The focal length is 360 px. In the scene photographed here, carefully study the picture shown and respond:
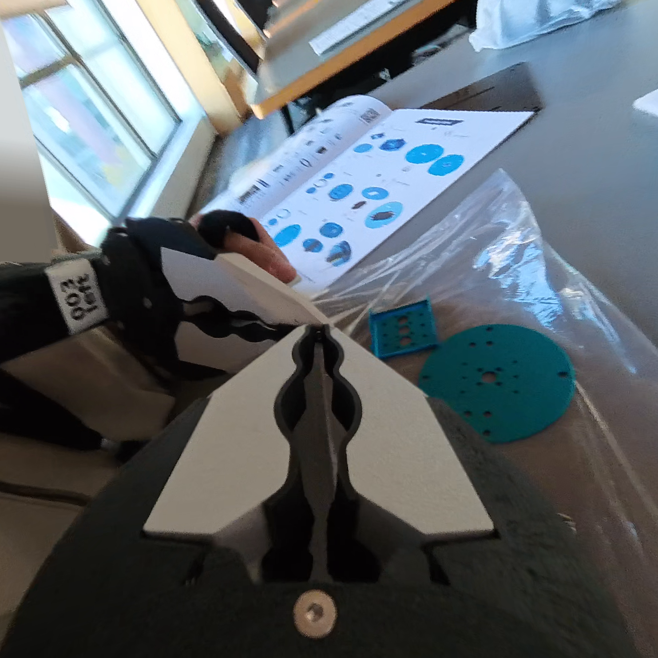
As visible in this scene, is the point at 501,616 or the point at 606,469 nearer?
the point at 501,616

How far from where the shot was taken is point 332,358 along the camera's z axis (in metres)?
0.12

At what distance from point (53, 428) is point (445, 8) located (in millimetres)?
1136

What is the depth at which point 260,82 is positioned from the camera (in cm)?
115.2

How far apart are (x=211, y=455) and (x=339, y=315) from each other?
22.9 cm

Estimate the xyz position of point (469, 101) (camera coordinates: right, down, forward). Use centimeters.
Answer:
(16.2, -25.8, 45.0)

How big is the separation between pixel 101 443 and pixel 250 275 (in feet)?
0.65

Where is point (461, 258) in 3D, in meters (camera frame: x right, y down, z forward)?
(0.096, -0.049, 0.271)

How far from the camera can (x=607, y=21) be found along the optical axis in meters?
0.43

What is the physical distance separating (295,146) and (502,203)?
14.88 inches

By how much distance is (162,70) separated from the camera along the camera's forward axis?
4167 millimetres

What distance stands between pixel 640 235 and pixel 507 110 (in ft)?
0.78

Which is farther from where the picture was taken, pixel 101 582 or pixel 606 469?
pixel 606 469

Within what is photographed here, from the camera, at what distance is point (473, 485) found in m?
0.07

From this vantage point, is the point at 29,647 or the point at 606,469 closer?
the point at 29,647

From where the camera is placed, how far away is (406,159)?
0.42m

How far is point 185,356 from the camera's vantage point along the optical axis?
0.666 feet

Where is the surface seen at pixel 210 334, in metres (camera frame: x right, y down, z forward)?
(-0.062, 0.004, 0.186)

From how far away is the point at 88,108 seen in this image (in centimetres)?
304.9

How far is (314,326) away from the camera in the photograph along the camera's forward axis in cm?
14.7

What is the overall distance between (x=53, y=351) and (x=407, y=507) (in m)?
0.28
